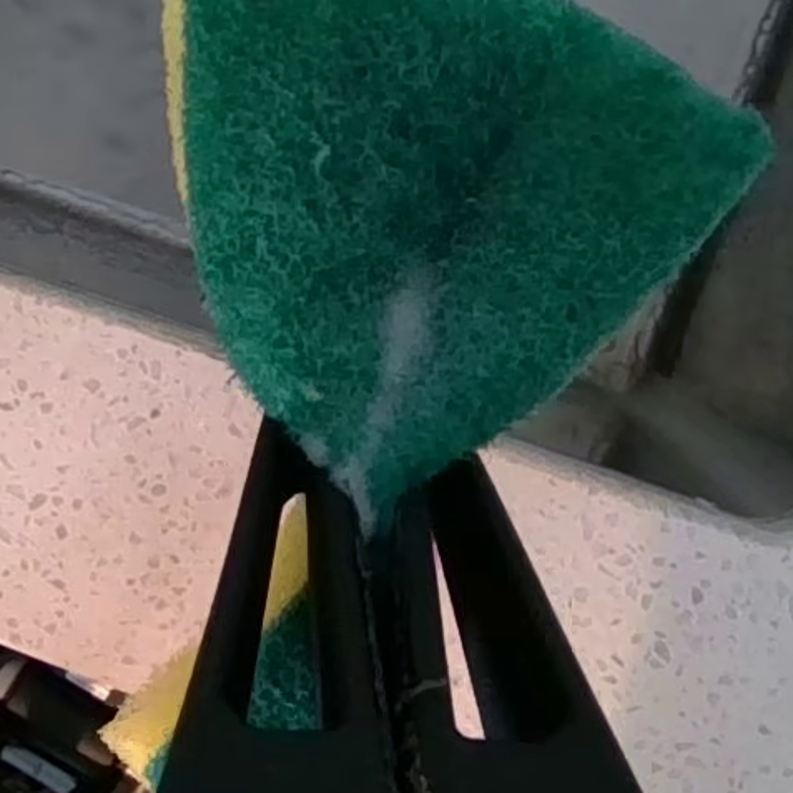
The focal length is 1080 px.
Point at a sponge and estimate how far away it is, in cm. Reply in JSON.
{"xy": [456, 163], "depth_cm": 10.0}
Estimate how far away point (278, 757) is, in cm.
7.8
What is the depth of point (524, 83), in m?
0.099
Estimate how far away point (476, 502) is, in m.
0.106
